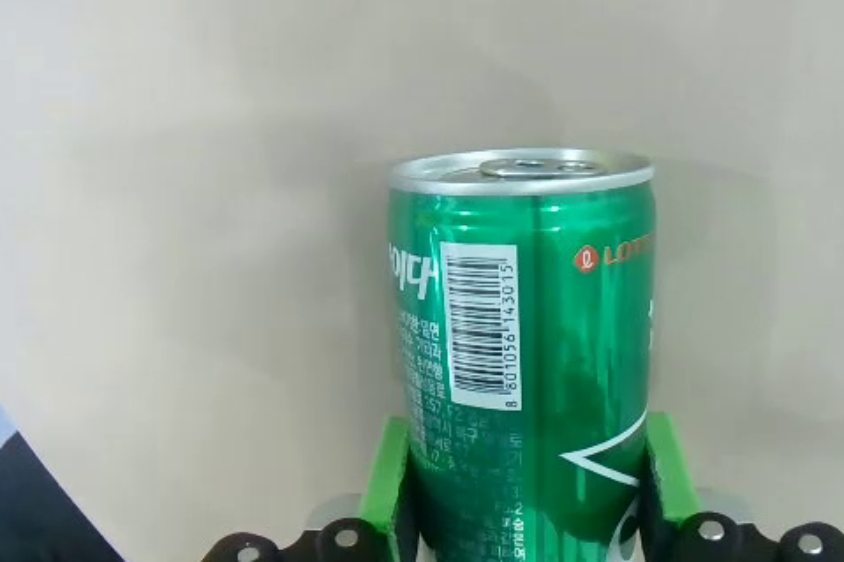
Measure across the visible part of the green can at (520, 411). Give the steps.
Actual size ≈ 4.6 cm
Opposite edges: (409, 411), (645, 411)
Size in pixels = 645 - 409 = 236 px
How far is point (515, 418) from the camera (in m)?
0.111
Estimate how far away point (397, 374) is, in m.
0.163
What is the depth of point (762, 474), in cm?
16.5
